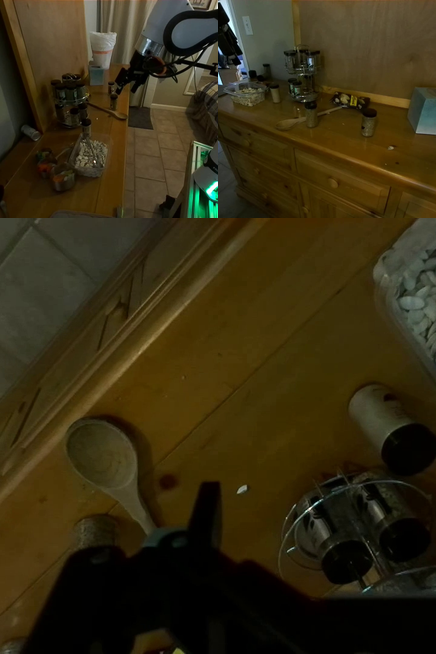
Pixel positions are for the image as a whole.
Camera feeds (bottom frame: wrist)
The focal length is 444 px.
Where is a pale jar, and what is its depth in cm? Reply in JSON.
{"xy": [377, 413], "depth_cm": 38.6}
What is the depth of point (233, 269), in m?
0.334
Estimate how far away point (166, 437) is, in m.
0.404
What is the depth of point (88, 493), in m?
0.419
